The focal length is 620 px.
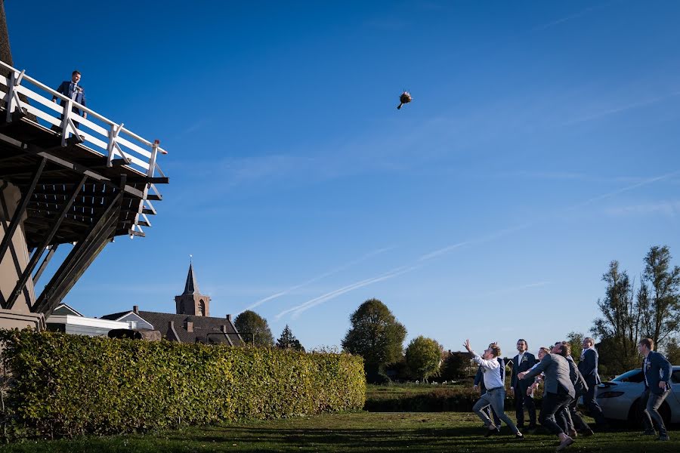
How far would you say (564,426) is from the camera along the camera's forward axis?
11.9 meters

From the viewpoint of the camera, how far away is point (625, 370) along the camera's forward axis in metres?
41.3

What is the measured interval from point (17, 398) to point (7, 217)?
6.06 metres

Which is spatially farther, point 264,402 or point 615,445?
point 264,402

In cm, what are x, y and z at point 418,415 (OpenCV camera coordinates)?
(270, 653, 2136)

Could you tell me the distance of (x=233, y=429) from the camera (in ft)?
52.1

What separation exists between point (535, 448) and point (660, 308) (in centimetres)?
4061

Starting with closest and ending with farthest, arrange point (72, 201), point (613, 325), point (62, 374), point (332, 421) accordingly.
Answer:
point (62, 374)
point (72, 201)
point (332, 421)
point (613, 325)

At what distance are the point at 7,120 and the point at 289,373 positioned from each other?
11.6m

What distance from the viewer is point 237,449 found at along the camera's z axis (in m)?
11.6

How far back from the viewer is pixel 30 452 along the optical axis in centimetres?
1087

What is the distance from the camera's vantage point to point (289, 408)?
2039cm

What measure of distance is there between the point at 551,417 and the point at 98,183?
12735 millimetres

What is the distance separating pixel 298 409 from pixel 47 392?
32.3 feet

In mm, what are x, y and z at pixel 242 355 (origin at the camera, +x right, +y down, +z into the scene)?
(-2935, 3887, 18578)

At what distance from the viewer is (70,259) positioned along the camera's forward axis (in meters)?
17.3

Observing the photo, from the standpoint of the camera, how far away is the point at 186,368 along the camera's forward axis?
16.2 metres

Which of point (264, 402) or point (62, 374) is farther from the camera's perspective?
point (264, 402)

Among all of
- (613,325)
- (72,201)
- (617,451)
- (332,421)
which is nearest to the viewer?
(617,451)

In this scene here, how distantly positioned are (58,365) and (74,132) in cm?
534

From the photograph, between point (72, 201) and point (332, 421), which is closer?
point (72, 201)

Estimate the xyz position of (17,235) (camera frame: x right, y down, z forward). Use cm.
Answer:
(-881, 26, 1692)

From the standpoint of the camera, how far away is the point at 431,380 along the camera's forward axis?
79.1 m
